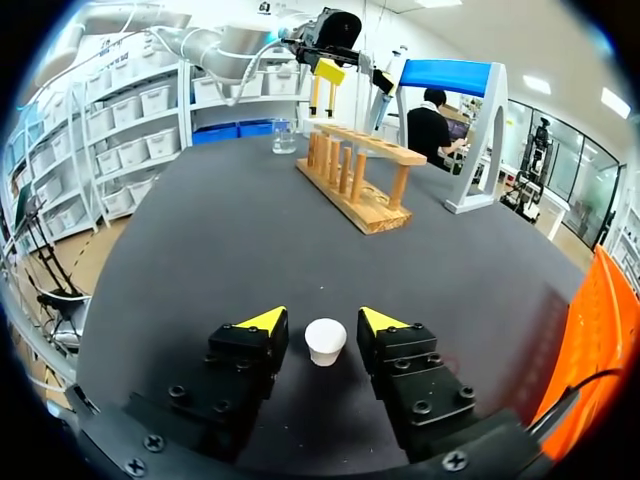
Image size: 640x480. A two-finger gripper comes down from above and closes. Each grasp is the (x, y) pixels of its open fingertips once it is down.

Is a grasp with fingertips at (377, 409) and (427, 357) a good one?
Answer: No

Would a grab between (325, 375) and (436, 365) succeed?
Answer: No

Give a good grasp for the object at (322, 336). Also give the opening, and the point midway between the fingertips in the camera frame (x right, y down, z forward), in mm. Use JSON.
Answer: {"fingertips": [[286, 344], [359, 354]], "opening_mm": 43, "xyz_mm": [0, 68, 110]}

